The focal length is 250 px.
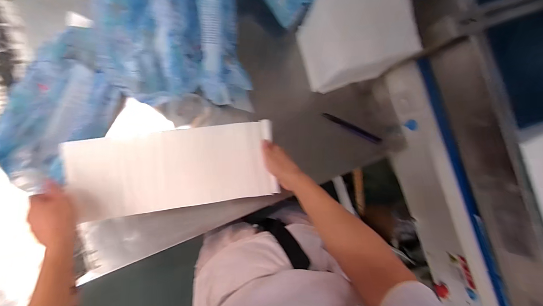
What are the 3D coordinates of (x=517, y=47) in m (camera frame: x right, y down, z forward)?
(0.678, -0.291, 0.693)

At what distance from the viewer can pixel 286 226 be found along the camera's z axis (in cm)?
50.8

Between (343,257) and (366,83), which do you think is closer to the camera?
(343,257)

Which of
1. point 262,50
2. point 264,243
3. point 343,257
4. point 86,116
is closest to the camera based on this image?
point 343,257

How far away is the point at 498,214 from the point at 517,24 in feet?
1.839

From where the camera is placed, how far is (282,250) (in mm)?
446

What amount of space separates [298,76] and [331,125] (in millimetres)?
150

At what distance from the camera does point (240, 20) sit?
2.174 feet

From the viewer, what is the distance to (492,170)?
0.513 meters

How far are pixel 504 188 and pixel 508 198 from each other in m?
0.029

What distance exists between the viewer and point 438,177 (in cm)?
61.3

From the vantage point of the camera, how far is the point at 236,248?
48.4cm

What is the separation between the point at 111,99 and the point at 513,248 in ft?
3.108

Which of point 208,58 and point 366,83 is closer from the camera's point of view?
point 208,58

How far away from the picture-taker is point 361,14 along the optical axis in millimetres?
471

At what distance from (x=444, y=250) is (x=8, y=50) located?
3.845ft

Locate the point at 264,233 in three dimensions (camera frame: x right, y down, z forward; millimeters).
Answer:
(-14, 163, 505)

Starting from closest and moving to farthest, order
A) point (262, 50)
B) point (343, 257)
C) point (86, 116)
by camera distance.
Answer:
point (343, 257) < point (86, 116) < point (262, 50)

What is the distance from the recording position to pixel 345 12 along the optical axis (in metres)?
0.488

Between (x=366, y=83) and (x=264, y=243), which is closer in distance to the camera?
(x=264, y=243)

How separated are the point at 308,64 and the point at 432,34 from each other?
0.825 ft

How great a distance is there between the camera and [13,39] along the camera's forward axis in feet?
1.766

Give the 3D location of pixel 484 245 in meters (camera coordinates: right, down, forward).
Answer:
(0.526, 0.229, 0.620)
